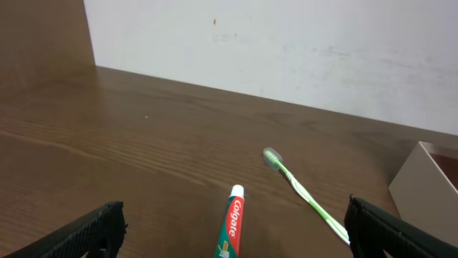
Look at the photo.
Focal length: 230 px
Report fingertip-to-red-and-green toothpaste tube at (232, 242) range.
16.8 cm
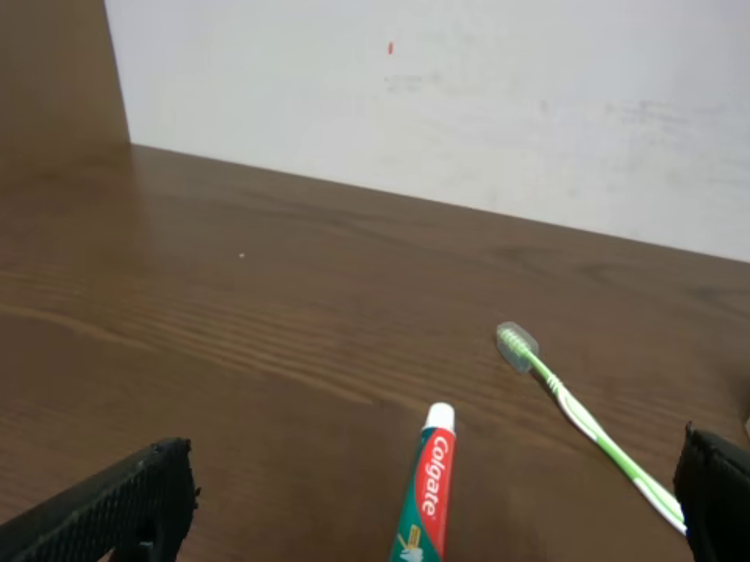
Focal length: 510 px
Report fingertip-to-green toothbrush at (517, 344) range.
28.0 cm
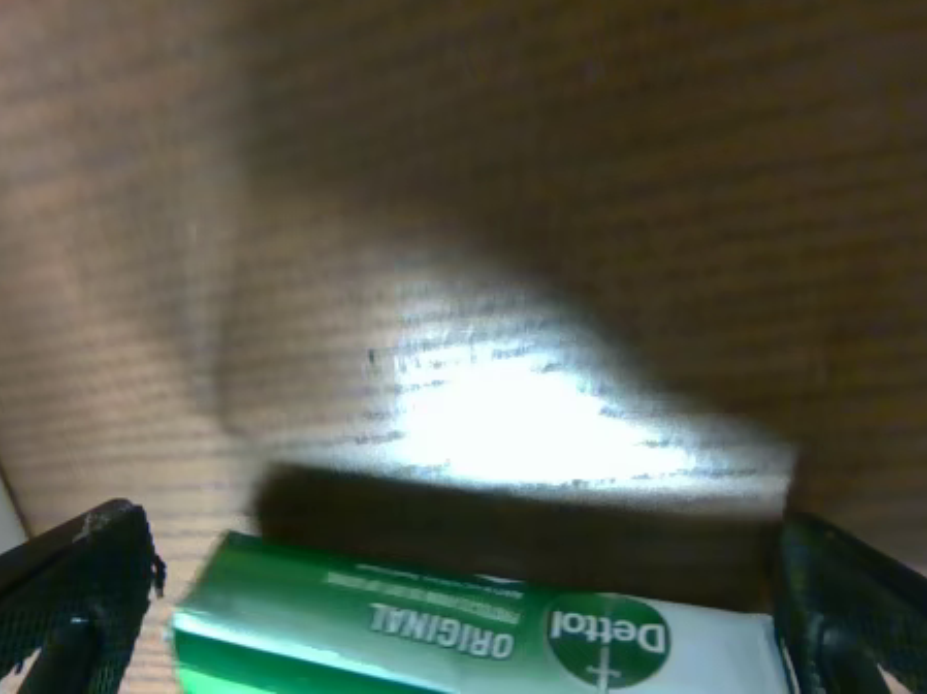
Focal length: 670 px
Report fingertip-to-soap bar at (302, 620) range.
2.4 cm
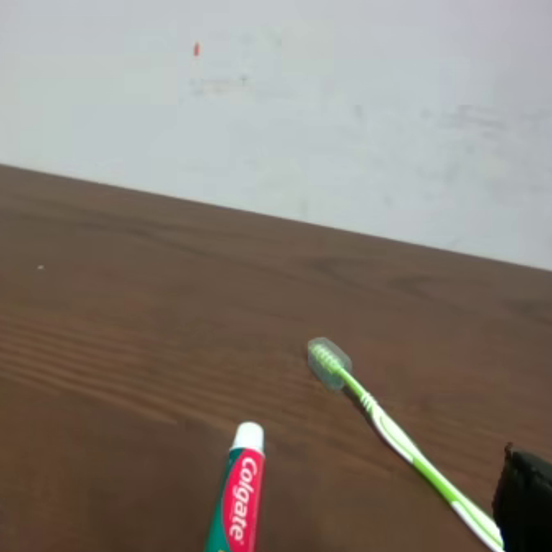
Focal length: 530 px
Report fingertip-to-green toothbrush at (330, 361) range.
28.0 cm
